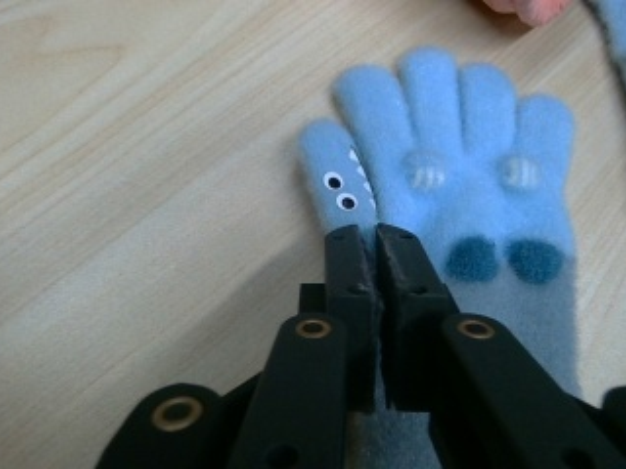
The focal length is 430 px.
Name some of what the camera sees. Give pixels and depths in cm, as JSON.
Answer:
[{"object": "blue gloves", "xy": [474, 196], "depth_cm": 12.1}]

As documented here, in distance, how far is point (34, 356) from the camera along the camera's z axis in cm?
10.3

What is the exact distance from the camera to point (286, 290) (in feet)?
0.37

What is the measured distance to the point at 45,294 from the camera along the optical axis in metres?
0.11

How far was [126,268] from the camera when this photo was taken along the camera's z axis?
11.1 centimetres

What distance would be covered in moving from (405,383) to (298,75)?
0.10 m

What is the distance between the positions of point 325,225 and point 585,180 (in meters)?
0.09

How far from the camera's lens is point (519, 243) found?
0.386ft

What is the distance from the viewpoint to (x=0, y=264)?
0.11 metres

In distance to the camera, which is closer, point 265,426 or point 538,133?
point 265,426

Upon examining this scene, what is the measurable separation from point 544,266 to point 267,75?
0.330 ft

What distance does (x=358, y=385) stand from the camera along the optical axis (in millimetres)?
76

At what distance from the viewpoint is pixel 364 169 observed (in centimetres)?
11.2

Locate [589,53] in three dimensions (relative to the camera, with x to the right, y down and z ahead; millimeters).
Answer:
(103, -67, 152)

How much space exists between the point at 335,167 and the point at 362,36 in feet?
0.20

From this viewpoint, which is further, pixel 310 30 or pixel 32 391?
pixel 310 30

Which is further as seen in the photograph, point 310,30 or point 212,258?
point 310,30

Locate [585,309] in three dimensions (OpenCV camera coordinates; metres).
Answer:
(0.081, 0.022, 0.122)
